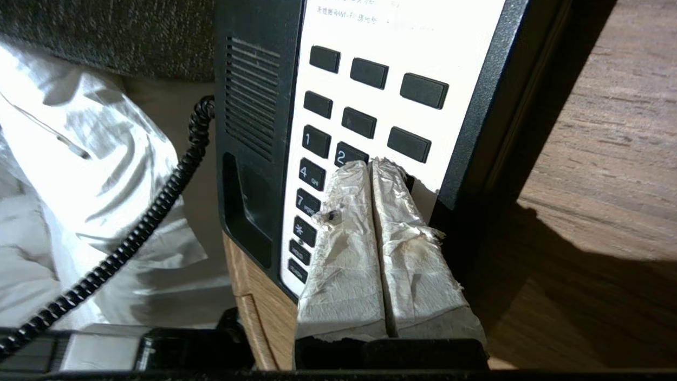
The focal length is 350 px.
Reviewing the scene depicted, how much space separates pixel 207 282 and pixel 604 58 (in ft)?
2.175

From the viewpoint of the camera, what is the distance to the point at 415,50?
101mm

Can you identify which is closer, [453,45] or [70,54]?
[453,45]

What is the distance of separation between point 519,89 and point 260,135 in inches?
4.30

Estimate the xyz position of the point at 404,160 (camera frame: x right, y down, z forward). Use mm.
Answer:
(21, -10, 112)

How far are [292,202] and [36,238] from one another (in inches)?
49.12

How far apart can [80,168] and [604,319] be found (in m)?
0.589

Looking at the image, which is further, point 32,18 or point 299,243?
point 32,18

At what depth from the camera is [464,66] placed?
0.305 feet

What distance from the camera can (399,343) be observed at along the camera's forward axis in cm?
6.6

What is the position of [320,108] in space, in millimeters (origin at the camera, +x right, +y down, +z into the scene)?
(-7, -31, 130)

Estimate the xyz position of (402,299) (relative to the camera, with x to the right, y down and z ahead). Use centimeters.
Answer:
(1.4, 2.4, 7.6)

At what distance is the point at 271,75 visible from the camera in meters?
0.146

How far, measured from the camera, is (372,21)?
0.353 ft

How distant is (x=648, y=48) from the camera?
0.102 metres

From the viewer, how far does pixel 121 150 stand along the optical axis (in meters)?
0.474

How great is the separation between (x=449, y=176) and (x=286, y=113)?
0.073m

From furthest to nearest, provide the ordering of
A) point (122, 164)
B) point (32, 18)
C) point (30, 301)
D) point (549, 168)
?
1. point (30, 301)
2. point (122, 164)
3. point (32, 18)
4. point (549, 168)

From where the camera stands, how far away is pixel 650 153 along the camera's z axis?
10.5 cm

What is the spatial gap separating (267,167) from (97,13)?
1.170ft

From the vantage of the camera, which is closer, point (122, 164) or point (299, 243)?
point (299, 243)

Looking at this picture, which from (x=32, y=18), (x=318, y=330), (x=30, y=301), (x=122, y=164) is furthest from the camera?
(x=30, y=301)

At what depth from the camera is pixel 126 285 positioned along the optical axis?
1.922 ft
